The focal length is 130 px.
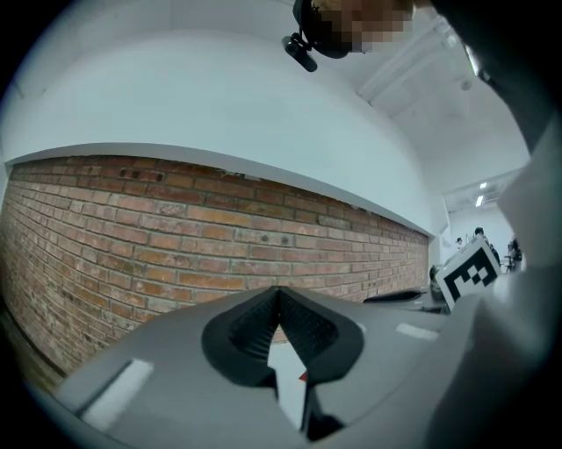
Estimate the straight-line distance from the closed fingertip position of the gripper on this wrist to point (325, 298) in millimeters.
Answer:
37

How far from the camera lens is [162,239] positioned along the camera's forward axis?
1.193 feet

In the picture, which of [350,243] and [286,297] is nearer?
[286,297]

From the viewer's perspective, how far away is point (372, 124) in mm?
853

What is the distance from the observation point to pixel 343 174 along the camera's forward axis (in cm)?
53.0

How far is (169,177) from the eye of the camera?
1.302 ft

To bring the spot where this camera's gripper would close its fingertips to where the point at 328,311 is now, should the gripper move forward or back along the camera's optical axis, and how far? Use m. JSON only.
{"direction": "back", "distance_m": 0.048}

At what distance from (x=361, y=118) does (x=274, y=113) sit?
2.706ft

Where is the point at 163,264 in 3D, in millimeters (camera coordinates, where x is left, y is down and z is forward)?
(392, 136, 351)

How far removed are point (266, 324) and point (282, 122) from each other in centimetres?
60.6

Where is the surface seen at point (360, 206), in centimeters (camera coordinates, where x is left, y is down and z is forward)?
(-43.9, -9.6, 66.0)

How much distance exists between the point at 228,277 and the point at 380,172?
100.3 centimetres

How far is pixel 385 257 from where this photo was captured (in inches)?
31.20

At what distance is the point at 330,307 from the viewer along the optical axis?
66 mm

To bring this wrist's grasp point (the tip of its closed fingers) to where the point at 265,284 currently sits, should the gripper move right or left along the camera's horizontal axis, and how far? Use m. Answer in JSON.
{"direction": "left", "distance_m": 0.063}

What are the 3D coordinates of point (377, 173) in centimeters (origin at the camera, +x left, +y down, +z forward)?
(-58.6, -30.9, 67.1)

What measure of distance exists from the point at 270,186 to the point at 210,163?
247 mm

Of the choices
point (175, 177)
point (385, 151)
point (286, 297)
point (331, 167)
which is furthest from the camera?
point (385, 151)

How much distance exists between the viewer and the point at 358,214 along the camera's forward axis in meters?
0.729

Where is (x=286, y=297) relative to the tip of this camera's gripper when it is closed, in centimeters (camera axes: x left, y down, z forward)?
(0.3, 0.3, -1.6)

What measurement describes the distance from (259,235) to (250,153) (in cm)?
28.6

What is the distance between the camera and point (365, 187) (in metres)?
0.585

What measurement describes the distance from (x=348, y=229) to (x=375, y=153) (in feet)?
1.921

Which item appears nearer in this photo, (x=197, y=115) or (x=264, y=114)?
(x=197, y=115)

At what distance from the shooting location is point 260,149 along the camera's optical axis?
395mm

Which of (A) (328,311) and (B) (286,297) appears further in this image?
(B) (286,297)

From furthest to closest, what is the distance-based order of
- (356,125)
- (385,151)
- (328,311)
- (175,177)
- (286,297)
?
(385,151), (356,125), (175,177), (286,297), (328,311)
